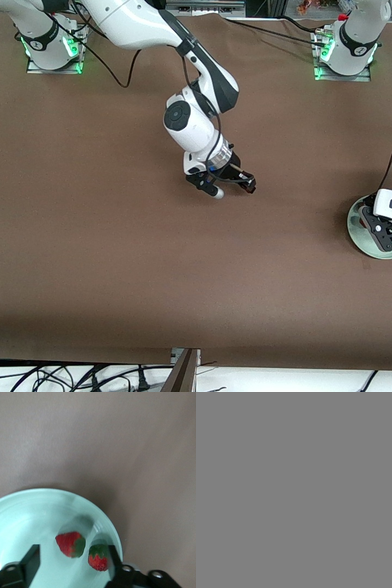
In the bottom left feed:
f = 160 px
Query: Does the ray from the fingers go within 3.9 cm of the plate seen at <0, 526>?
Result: No.
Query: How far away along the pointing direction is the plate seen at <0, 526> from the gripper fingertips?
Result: 1 in along the approach axis.
